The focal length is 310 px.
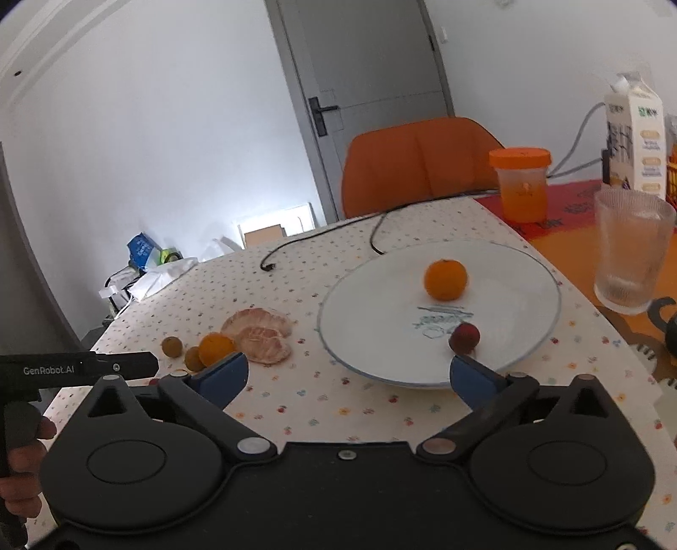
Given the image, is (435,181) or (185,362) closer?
(185,362)

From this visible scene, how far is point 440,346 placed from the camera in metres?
0.244

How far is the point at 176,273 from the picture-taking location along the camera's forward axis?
0.585 metres

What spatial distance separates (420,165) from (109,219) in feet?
6.946

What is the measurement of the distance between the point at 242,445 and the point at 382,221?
1.617 ft

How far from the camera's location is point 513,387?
77 mm

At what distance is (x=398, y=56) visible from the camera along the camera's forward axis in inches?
56.15

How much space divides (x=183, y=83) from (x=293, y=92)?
0.692 m

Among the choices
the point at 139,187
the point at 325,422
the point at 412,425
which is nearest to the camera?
the point at 412,425

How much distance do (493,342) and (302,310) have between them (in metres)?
0.214

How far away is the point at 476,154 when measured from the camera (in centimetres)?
73.9

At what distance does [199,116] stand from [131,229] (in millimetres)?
912

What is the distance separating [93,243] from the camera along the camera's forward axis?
71.04 inches

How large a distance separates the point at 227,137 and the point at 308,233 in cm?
136.5

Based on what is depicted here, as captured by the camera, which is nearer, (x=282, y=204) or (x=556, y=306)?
(x=556, y=306)

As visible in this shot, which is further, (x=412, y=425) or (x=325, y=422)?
(x=325, y=422)

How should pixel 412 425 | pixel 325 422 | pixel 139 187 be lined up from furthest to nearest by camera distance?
pixel 139 187 → pixel 325 422 → pixel 412 425

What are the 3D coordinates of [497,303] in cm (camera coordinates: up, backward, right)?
(-2.2, -26.4, 13.6)

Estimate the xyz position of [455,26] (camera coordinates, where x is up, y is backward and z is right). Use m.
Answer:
(1.221, -1.097, 0.519)

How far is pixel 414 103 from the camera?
1554 millimetres

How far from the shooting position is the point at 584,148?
0.673 m

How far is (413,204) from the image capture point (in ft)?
2.005

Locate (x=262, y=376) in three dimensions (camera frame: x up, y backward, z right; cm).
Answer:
(-8.9, -27.2, -7.8)
